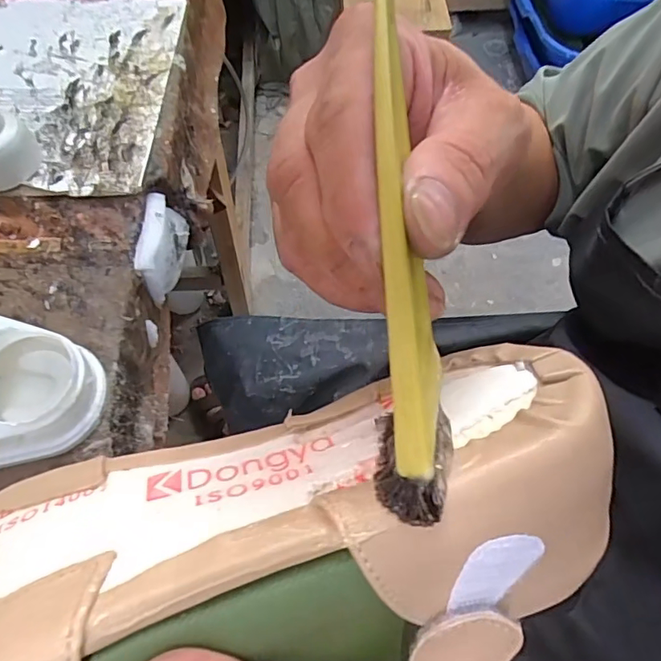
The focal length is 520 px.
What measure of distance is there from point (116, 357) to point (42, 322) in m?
0.070

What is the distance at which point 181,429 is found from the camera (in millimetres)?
1070

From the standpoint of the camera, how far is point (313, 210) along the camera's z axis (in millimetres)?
134

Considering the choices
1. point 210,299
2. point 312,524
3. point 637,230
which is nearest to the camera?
point 312,524

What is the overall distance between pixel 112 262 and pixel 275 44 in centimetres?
116.1

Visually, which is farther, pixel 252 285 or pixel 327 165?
pixel 252 285

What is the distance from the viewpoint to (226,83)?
1.403 metres

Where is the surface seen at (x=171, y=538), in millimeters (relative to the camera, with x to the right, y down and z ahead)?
(-37, 49, 119)

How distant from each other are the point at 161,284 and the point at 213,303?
716mm

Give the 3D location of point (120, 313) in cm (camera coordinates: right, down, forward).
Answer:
(-16.8, -1.3, 40.0)

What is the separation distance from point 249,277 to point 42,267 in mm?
777

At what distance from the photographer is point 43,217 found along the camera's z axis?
0.435 m

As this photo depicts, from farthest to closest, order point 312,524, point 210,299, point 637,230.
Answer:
point 210,299 > point 637,230 > point 312,524

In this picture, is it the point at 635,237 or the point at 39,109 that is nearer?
the point at 635,237

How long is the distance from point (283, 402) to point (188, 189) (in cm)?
24.6

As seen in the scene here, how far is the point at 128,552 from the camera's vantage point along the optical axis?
117mm

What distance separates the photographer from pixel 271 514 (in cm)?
12.4

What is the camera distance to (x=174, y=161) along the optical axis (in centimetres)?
48.6

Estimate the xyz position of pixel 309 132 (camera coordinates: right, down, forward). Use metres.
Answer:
(-0.006, -0.050, 0.128)

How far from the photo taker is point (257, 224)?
130.0 centimetres

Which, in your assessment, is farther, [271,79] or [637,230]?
[271,79]

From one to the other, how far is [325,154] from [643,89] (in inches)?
8.86

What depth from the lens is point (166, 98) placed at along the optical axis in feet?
1.639
